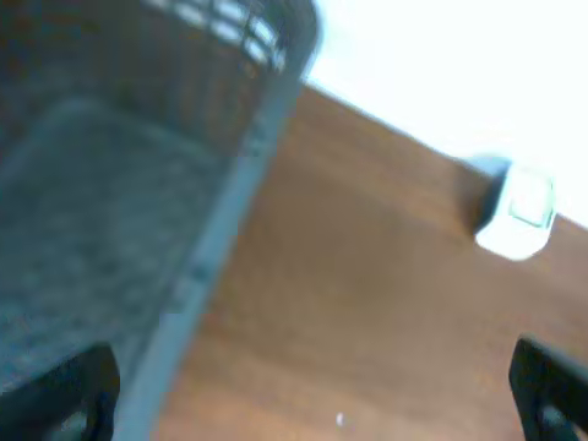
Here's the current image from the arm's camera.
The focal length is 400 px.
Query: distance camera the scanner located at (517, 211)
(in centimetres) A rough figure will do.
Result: 58
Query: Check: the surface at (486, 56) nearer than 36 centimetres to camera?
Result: no
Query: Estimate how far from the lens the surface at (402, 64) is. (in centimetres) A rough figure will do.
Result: 57
